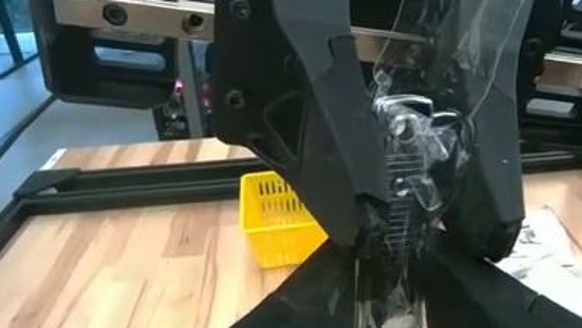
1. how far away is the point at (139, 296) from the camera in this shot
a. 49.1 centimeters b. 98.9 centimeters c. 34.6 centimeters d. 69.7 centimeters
a
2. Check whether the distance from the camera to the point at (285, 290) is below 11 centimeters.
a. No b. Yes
b
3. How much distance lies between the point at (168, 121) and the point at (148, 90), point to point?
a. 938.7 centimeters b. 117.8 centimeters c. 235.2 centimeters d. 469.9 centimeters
c
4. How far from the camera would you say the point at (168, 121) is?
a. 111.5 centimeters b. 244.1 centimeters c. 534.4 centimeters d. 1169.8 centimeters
b
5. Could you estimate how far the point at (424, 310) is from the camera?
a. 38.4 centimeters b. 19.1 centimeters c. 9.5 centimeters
c
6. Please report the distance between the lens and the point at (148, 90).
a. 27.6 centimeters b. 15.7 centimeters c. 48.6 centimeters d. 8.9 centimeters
b
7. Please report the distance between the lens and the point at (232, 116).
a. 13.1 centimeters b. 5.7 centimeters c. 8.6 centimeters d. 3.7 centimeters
a
